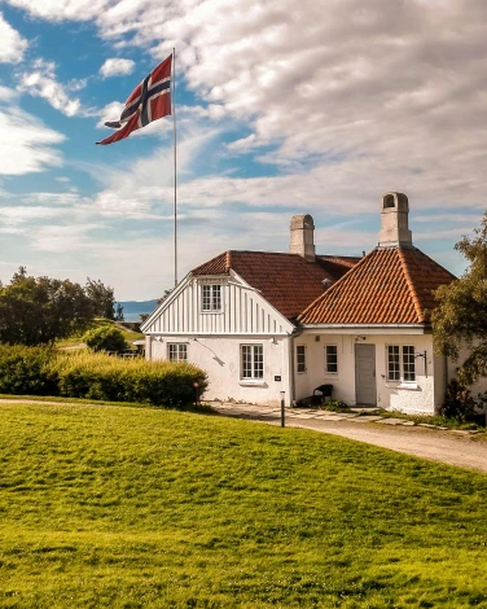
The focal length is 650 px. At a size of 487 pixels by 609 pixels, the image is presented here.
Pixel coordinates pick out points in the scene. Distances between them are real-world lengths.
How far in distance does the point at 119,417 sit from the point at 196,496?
6864mm

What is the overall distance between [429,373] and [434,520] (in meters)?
12.2

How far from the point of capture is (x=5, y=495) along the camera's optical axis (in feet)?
39.0

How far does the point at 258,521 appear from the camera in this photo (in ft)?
34.9

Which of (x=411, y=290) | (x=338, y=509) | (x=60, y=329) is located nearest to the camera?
(x=338, y=509)

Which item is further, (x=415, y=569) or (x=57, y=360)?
(x=57, y=360)

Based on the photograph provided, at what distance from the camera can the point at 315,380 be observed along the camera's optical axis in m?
26.6

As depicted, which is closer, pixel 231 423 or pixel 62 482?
pixel 62 482

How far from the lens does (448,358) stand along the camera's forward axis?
23.4 meters

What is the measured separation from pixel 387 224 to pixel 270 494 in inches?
716

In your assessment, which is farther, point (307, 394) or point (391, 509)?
point (307, 394)

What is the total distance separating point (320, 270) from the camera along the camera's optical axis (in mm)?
32385

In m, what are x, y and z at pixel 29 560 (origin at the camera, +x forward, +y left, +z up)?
(8.56, 2.73, -3.28)

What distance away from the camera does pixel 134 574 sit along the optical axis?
8.15m

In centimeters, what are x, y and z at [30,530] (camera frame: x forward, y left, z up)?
(1008, 320, -341)

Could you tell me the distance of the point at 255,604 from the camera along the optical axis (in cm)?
736

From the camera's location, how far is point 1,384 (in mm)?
26450

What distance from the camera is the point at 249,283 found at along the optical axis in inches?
1098

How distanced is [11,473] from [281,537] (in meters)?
5.91

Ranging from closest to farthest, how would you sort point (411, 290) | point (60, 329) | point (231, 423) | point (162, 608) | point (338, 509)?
point (162, 608) → point (338, 509) → point (231, 423) → point (411, 290) → point (60, 329)

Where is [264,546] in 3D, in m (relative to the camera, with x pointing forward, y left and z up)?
(9.59, -0.32, -3.53)

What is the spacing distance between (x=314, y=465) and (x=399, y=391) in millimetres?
10758

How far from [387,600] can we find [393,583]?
514 mm
